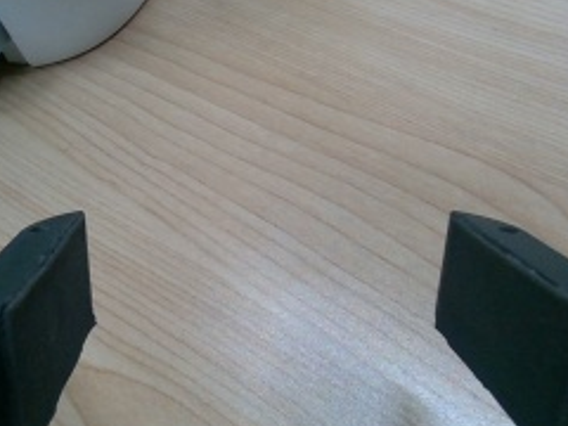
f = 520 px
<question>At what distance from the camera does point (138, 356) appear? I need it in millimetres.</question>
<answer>146 millimetres.</answer>
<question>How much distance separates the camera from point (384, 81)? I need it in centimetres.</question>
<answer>20.7 centimetres.</answer>
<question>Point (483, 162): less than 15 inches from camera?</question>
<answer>Yep.</answer>
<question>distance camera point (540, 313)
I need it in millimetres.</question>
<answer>79 millimetres.</answer>
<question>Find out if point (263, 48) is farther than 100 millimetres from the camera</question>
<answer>Yep.</answer>
